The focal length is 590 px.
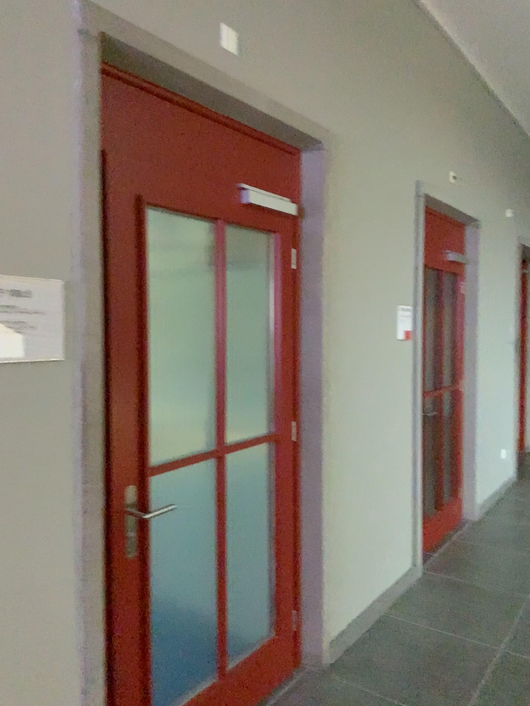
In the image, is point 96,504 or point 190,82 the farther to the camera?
point 190,82

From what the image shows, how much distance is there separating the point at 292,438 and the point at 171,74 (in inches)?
62.7

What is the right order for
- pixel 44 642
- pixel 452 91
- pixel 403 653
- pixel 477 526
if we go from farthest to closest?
pixel 477 526 → pixel 452 91 → pixel 403 653 → pixel 44 642

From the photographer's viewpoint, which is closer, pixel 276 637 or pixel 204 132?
pixel 204 132

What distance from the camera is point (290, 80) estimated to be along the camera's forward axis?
7.95 feet

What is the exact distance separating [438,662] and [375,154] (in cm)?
255

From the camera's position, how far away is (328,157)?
2.70m

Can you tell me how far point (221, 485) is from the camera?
7.26 ft

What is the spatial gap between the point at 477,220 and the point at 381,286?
6.23 feet

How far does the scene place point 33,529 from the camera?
150 cm

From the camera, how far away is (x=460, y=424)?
15.2 ft

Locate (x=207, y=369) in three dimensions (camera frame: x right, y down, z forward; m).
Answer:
(-0.21, 0.09, 2.17)

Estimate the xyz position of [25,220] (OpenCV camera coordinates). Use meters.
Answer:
(-0.60, -0.31, 1.46)

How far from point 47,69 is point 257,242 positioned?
1373 mm

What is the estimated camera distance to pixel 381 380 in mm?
3289

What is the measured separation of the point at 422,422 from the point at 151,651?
101 inches

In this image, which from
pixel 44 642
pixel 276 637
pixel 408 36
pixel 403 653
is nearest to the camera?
pixel 44 642

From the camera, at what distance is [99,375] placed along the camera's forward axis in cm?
164

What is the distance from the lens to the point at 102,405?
1665 millimetres

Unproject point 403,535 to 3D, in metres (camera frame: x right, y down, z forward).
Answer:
(0.85, 1.16, 3.59)

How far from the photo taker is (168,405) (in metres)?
2.08

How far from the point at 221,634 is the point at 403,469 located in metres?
1.68

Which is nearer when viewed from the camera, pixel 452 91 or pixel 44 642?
pixel 44 642
